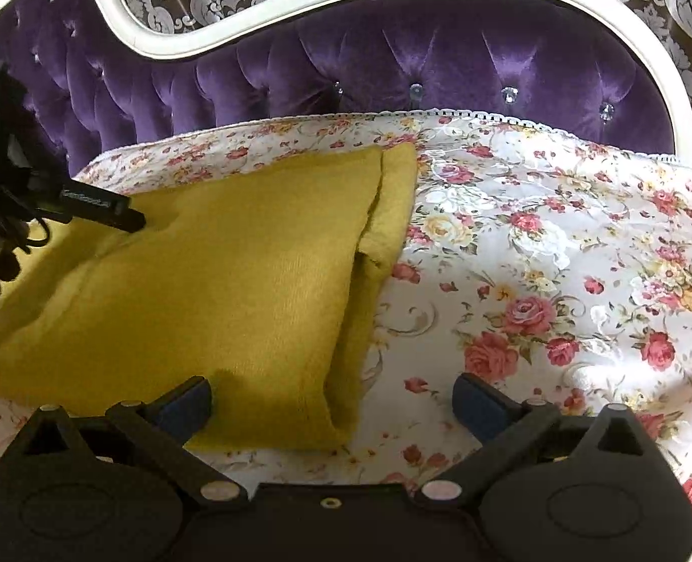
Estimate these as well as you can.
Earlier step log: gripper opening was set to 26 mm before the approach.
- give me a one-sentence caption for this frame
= A gripper camera looks over a folded mustard cloth lying on a floral bedspread, with a tufted purple headboard behind.
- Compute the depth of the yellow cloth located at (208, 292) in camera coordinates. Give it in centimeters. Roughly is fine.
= 19
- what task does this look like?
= folding or handling fabric on a bed
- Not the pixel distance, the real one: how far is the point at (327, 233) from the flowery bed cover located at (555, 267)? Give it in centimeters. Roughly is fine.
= 13
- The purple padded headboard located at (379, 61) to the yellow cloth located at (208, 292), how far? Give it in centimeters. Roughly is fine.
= 31
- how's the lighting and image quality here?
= decently lit, slightly soft and grainy
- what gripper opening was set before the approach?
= 26 mm
